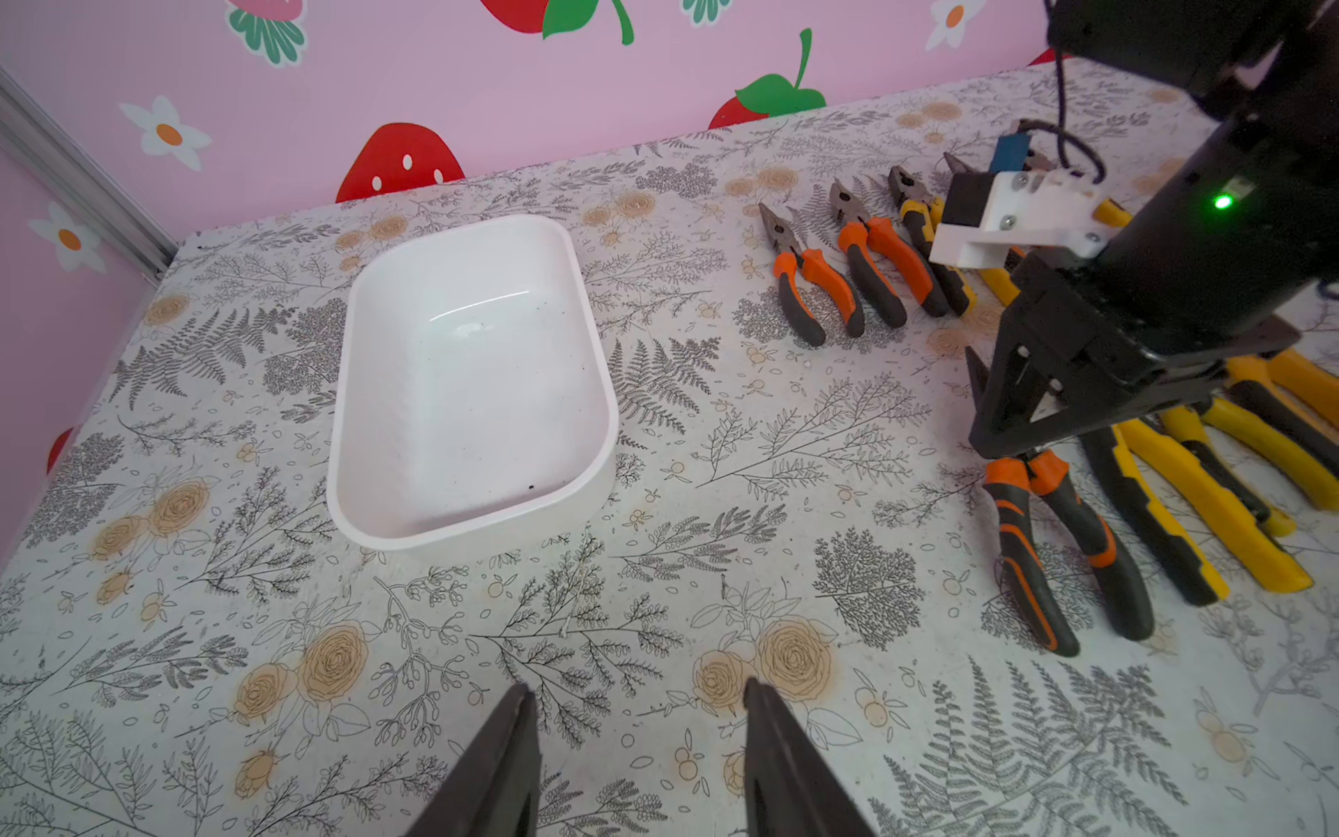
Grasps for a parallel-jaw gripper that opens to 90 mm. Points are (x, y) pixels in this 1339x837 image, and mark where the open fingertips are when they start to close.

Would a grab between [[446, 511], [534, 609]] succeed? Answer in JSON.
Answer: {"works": false, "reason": "off_balance"}

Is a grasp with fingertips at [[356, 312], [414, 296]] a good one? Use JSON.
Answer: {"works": false, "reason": "off_balance"}

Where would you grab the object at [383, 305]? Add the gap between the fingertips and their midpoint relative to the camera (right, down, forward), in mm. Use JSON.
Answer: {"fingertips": [[570, 371], [643, 392]], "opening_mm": 52, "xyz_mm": [-31, -31, 299]}

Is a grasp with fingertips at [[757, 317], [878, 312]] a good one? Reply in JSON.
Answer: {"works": false, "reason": "blocked"}

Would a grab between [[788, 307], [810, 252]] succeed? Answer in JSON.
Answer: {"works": false, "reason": "finger_hits_object"}

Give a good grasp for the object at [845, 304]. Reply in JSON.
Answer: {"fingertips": [[755, 260], [838, 265]]}

